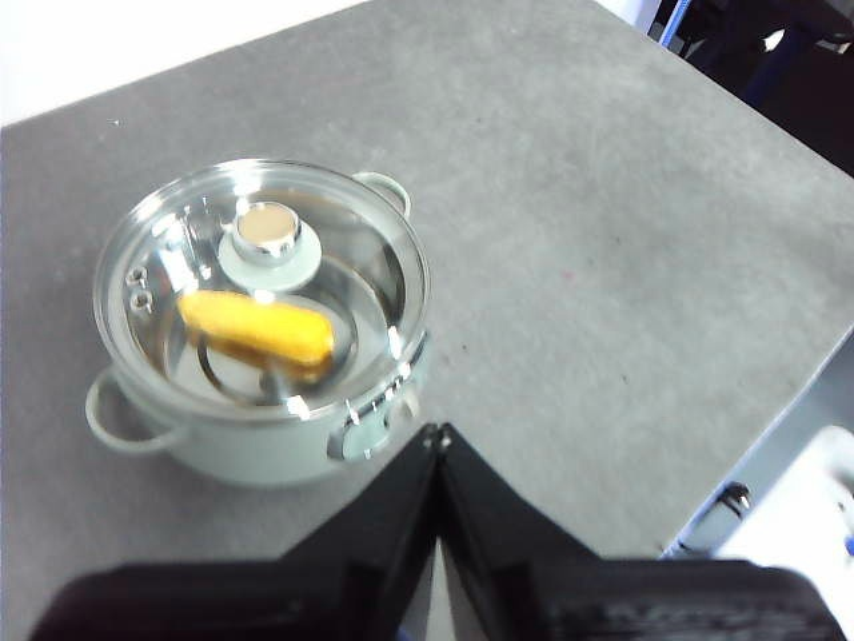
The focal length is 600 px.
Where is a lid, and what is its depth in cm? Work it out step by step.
Position in the image: (295, 234)
Opposite edges: (95, 291), (427, 291)
Size in the image = 427 − 95 = 332 px
True size ≈ 24.3 cm
Distance = focal length × true size / size in the image = 600 × 24.3 / 332 = 43.9 cm
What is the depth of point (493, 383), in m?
0.593
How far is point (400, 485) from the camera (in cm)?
10.0
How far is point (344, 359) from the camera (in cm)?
55.3
